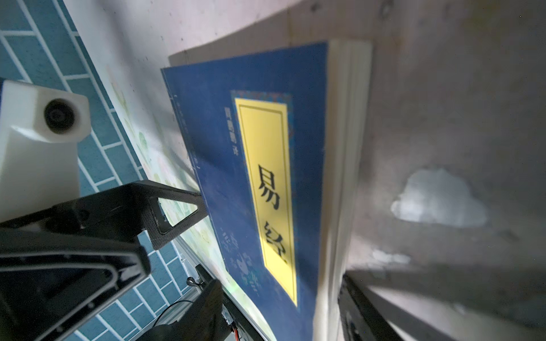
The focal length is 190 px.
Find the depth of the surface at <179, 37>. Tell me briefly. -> Maybe 10.6cm.
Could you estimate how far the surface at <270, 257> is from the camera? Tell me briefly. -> The depth is 11.1cm.
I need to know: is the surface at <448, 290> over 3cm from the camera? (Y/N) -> Y
